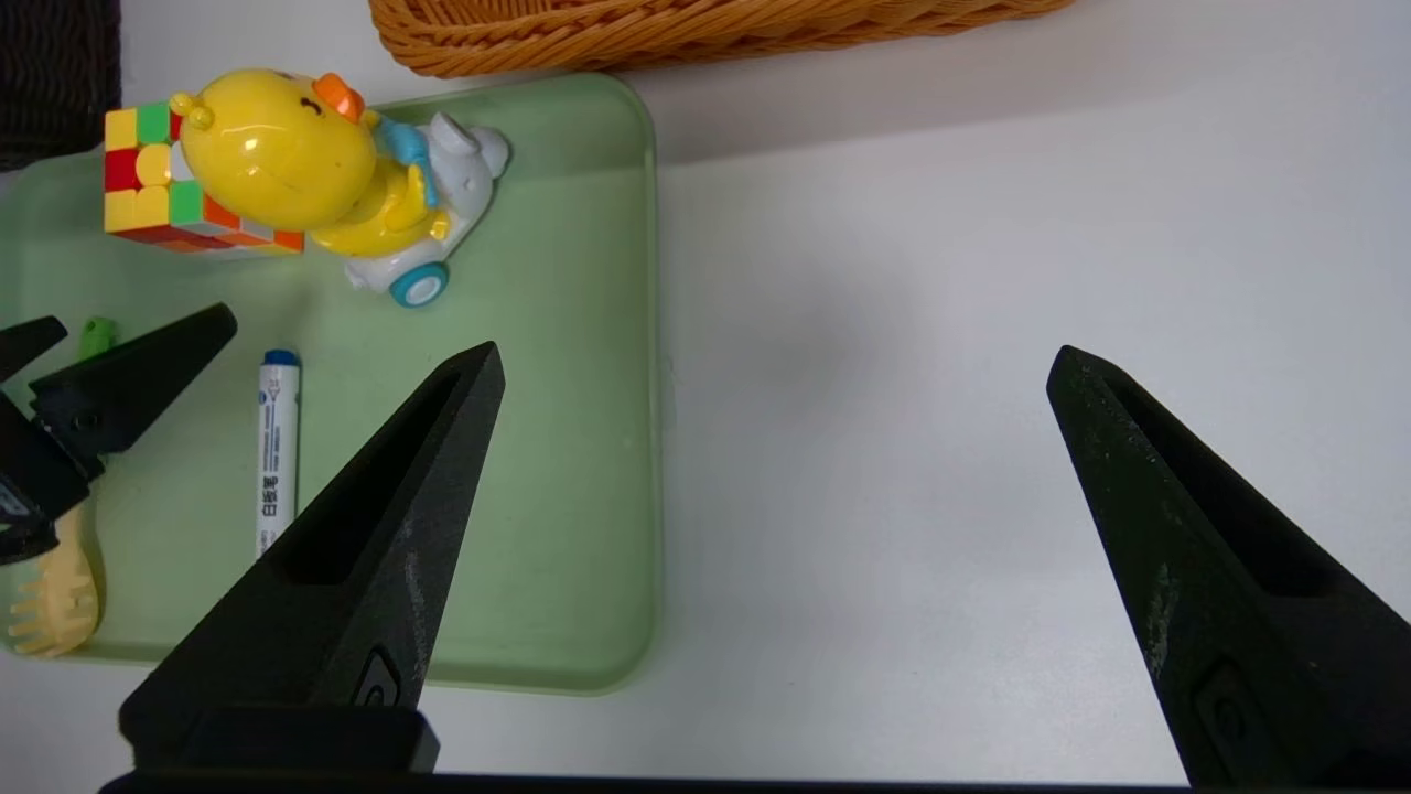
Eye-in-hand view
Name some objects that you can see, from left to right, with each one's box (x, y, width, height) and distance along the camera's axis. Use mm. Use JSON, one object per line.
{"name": "green tray", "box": [0, 75, 660, 618], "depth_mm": 308}
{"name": "rubik's cube", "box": [104, 103, 200, 156], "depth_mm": 305}
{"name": "yellow duck toy", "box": [170, 69, 280, 188], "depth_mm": 227}
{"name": "white marker pen", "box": [257, 350, 44, 207], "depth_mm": 334}

